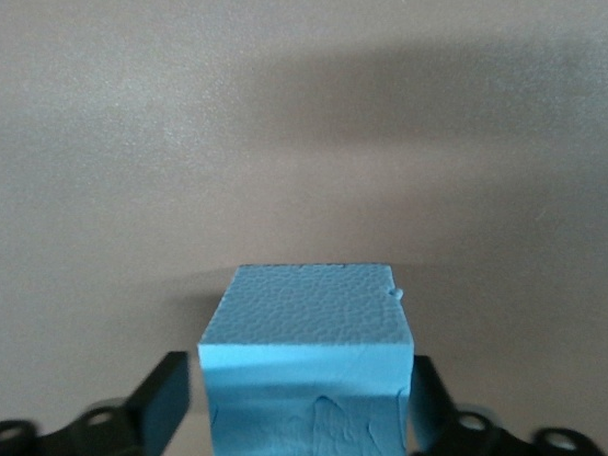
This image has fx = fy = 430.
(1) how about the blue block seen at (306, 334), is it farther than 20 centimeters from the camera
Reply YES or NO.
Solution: NO
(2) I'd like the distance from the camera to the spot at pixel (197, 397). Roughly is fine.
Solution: 19 centimeters
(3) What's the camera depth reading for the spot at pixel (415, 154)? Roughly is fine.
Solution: 15 centimeters
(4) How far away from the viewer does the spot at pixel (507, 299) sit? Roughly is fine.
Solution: 16 centimeters
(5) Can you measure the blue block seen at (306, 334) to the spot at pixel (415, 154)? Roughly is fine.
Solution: 8 centimeters
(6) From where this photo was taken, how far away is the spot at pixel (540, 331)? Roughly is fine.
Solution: 17 centimeters
